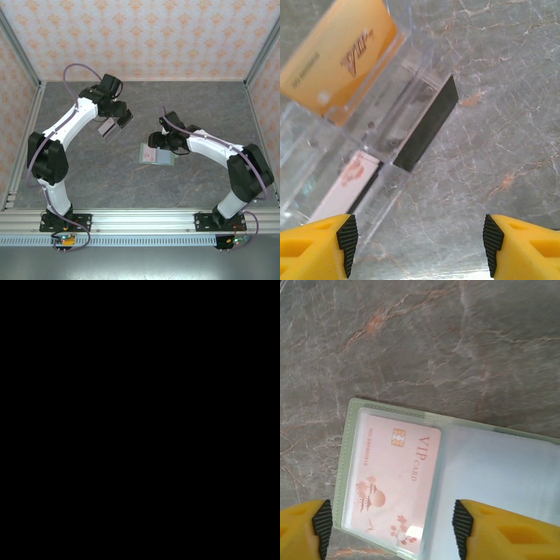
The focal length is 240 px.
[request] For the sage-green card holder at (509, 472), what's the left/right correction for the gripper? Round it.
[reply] 0.07 meters right.
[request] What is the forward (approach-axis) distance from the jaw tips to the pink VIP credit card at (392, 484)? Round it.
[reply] 0.06 meters.
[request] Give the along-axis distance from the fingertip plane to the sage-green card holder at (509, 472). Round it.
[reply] 0.04 meters.
